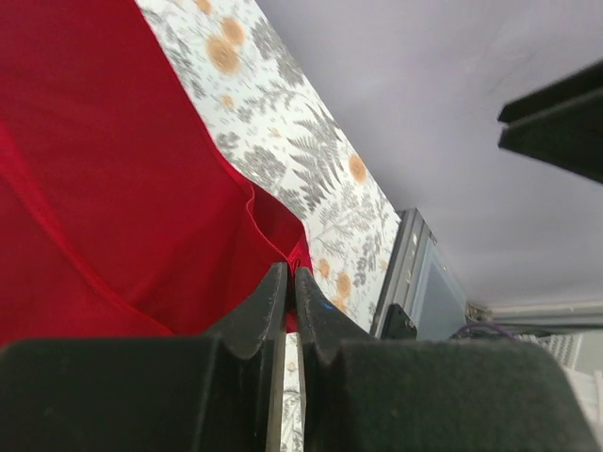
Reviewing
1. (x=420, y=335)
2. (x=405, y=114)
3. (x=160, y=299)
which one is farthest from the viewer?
(x=420, y=335)

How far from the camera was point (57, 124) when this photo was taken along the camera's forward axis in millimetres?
243

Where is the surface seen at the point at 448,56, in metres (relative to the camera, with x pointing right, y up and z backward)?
(0.186, 0.208, -0.440)

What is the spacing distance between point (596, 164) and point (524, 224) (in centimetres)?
43.0

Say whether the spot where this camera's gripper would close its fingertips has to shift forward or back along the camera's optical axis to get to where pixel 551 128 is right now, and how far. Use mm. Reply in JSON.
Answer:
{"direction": "forward", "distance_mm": 39}

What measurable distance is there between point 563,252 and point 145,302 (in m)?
0.607

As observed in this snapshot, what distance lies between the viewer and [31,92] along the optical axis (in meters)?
0.235

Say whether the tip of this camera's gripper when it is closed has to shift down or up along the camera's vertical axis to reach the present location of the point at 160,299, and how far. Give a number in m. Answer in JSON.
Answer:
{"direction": "down", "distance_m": 0.033}

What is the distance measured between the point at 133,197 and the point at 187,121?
9.0cm

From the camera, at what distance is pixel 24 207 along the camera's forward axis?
21.8cm

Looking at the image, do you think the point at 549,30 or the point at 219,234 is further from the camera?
the point at 549,30

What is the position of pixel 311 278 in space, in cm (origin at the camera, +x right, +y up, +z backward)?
(0.6, -1.7, -12.8)

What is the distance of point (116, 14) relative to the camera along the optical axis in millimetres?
292

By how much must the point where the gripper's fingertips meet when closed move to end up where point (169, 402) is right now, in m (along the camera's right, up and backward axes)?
(-0.010, 0.003, 0.117)

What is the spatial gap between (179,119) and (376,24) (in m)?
0.280

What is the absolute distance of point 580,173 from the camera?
0.189 meters

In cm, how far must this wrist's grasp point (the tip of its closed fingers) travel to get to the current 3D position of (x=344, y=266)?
30.8

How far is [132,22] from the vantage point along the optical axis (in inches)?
11.89

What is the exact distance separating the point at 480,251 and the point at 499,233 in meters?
0.057

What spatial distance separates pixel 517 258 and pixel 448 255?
112 millimetres

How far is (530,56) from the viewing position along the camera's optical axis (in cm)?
41.1

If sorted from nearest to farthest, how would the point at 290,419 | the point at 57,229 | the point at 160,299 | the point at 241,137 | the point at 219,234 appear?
the point at 57,229
the point at 160,299
the point at 219,234
the point at 290,419
the point at 241,137

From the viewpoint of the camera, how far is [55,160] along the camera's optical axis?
9.33 inches

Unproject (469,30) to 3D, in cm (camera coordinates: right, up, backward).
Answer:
(19.9, 22.6, -41.4)

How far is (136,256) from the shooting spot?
0.261 meters

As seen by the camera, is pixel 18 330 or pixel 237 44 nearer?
pixel 18 330

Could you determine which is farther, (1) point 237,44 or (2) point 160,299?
(1) point 237,44
